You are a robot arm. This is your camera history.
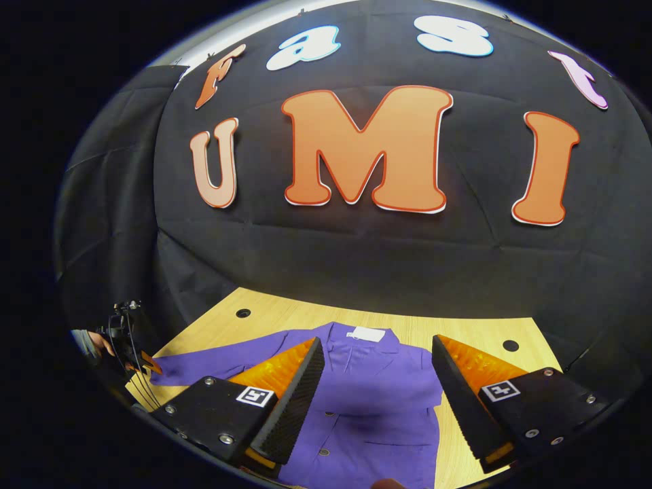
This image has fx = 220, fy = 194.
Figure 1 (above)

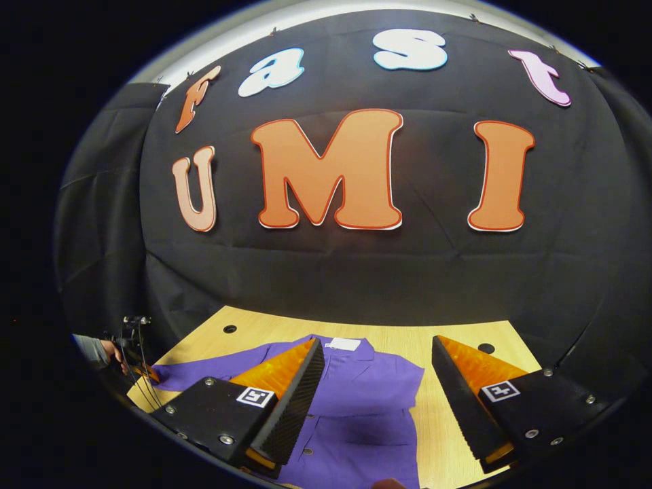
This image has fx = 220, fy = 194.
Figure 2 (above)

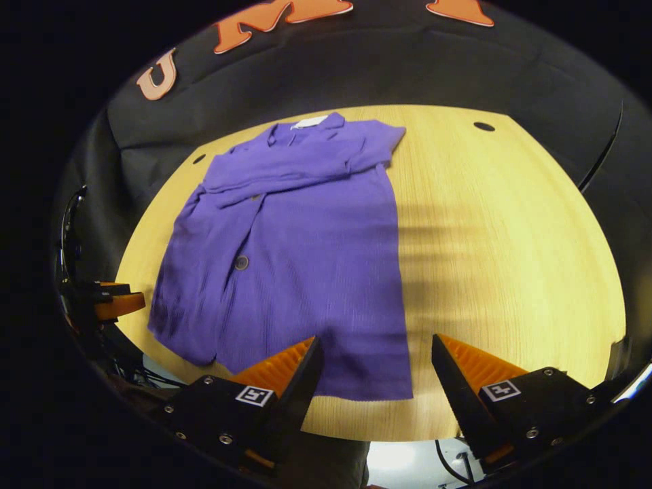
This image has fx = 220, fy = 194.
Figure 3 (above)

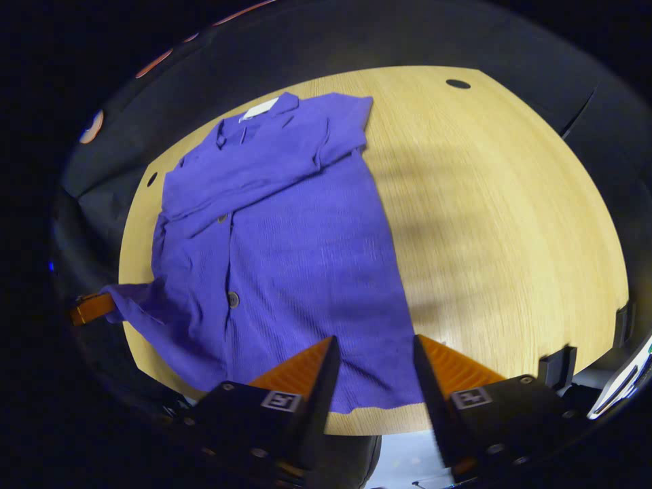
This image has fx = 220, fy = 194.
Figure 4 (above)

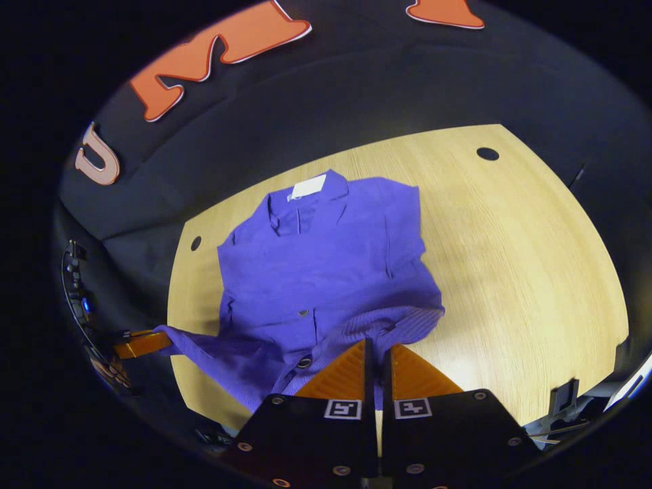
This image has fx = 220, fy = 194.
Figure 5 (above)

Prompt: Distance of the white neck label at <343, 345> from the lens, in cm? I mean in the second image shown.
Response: Approximately 56.7 cm.

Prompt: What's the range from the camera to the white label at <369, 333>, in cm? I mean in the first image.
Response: Approximately 53.7 cm.

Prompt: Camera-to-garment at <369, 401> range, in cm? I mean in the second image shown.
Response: Somewhere near 34.6 cm.

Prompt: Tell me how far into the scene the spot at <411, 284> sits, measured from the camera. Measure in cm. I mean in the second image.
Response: I'd estimate 53.6 cm.

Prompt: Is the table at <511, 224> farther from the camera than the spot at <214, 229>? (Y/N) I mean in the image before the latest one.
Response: N

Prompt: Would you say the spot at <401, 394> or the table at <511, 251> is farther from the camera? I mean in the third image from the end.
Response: Looks like the table at <511, 251>.

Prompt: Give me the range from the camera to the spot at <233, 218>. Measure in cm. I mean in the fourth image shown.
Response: It's roughly 26.9 cm from the lens.

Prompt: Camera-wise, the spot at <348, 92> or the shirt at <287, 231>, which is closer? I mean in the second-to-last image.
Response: The shirt at <287, 231> is the nearer one.

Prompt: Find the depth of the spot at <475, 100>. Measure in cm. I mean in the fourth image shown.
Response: Roughly 24.6 cm from the viewpoint.

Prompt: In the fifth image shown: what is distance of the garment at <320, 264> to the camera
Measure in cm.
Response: It's about 35.2 cm away.

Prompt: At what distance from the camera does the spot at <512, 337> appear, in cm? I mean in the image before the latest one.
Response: 14.1 cm from the camera.

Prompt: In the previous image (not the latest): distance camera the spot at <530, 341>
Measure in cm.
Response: 13.0 cm, roughly.

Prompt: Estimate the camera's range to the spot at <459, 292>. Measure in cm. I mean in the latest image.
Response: Approximately 26.2 cm.

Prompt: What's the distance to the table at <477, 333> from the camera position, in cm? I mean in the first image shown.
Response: Roughly 47.6 cm.

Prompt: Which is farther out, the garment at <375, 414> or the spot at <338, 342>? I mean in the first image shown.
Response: The spot at <338, 342> sits farther back.

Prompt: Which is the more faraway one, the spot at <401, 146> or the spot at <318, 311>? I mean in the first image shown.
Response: Looks like the spot at <318, 311>.

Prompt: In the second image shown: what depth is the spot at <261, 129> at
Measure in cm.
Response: Close to 47.4 cm.

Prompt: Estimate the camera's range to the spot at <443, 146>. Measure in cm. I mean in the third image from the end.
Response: Somewhere near 32.0 cm.

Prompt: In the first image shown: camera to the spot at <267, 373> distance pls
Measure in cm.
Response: The spot at <267, 373> sits about 9.9 cm away.

